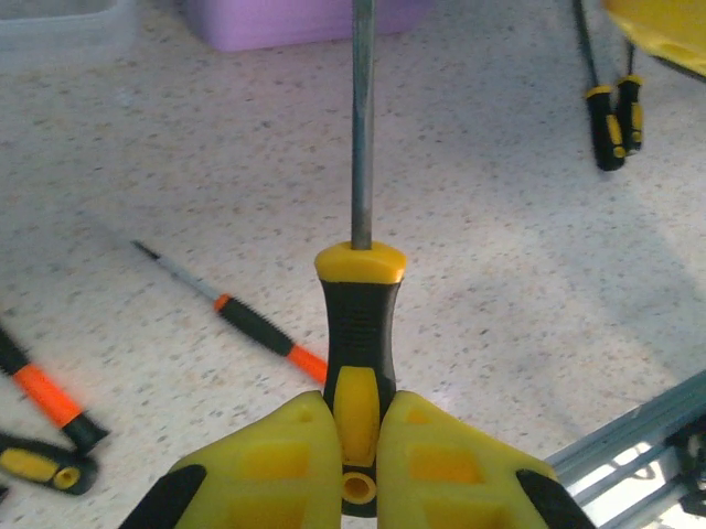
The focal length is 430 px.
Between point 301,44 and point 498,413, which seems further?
point 498,413

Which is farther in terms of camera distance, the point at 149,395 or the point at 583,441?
the point at 583,441

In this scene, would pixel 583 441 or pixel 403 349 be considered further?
pixel 583 441

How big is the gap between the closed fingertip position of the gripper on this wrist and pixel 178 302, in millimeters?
158

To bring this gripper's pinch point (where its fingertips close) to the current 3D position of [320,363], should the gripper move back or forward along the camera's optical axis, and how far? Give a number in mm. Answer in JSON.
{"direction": "forward", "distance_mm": 140}

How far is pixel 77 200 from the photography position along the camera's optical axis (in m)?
0.21

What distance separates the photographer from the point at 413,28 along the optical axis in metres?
0.27

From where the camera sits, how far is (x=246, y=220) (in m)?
0.23

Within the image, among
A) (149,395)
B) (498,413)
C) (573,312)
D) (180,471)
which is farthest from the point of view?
(573,312)

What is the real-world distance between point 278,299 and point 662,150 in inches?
12.65

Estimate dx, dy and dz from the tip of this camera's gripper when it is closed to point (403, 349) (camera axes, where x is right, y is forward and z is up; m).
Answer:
(0.029, 0.165, -0.017)

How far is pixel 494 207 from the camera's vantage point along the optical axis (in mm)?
284

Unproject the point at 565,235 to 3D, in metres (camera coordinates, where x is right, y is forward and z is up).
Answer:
(0.150, 0.301, 0.020)

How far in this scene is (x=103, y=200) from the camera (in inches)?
8.38

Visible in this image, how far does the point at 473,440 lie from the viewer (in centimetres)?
7.0

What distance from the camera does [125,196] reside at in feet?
0.71

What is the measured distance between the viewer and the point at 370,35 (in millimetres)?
82

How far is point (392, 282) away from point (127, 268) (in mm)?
182

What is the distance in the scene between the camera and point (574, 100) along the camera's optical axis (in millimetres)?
311

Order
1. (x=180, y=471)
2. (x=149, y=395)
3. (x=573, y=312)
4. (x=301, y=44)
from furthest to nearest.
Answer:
(x=573, y=312), (x=301, y=44), (x=149, y=395), (x=180, y=471)

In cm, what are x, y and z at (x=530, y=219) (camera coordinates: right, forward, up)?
(12.1, 29.2, 3.0)

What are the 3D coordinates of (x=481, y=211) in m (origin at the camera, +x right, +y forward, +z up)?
(0.084, 0.281, 0.035)

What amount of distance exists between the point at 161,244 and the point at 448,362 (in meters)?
0.18

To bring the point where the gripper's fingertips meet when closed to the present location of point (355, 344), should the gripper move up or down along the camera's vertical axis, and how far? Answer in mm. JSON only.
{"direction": "up", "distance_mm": 19}

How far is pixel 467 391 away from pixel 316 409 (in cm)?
21.0

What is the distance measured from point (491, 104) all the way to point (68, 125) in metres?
0.25

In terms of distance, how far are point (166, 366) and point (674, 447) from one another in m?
0.36
